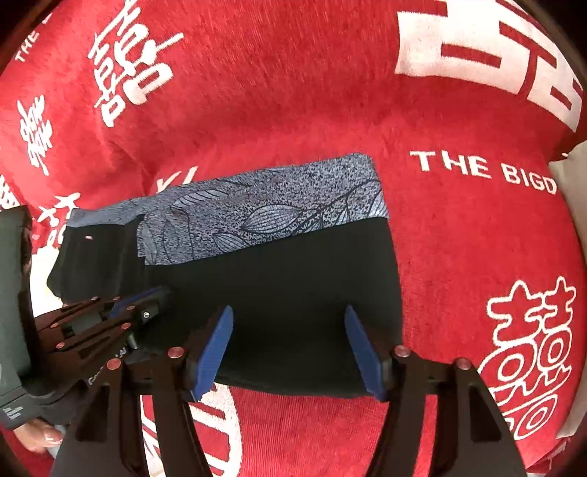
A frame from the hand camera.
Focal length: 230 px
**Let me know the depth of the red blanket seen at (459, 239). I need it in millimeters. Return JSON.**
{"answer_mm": 152}

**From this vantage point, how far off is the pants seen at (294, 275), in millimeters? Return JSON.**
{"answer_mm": 144}

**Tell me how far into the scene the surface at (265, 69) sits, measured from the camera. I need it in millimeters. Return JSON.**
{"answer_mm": 158}

